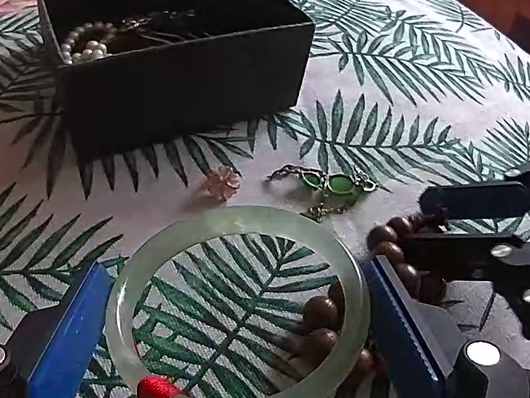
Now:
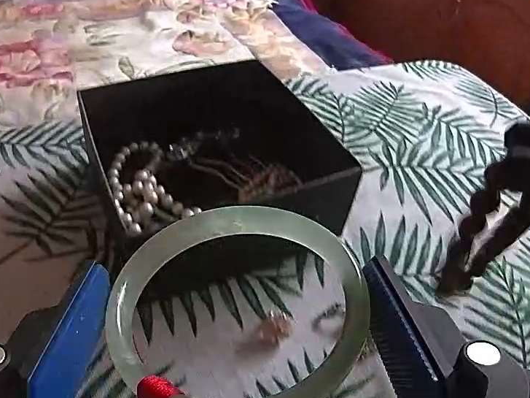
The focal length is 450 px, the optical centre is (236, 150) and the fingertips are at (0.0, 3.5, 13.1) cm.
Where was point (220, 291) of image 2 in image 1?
[165, 150]
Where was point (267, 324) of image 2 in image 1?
[212, 180]
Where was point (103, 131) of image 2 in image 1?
[59, 11]
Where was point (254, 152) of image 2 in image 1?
[209, 29]
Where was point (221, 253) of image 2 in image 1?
[168, 113]
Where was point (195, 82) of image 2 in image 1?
out of view
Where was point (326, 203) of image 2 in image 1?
[279, 57]
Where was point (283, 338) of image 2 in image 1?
[229, 194]
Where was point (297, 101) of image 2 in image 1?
out of view
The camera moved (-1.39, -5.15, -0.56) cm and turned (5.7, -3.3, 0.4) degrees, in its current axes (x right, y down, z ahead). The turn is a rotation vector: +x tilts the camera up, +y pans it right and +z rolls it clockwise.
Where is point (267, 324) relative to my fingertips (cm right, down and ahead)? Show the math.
In image 1: (212, 180)
Lens distortion: too large to triangulate
Estimated depth: about 20.6 cm
Right of the camera: about 1.5 cm
Down from the camera: about 8.4 cm
From the fingertips = (right, down, depth) - fingertips = (1.5, 8.4, 20.6) - (0.0, 3.5, 13.1) = (1.5, 4.9, 7.5) cm
Between the fingers? no
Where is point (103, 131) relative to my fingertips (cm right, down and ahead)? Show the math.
In image 1: (59, 11)
Lens distortion: too large to triangulate
Estimated depth: about 28.3 cm
Right of the camera: about -8.6 cm
Down from the camera: about -1.2 cm
From the fingertips = (right, down, depth) - fingertips = (-8.6, -1.2, 28.3) - (0.0, 3.5, 13.1) = (-8.6, -4.7, 15.2) cm
Between the fingers? no
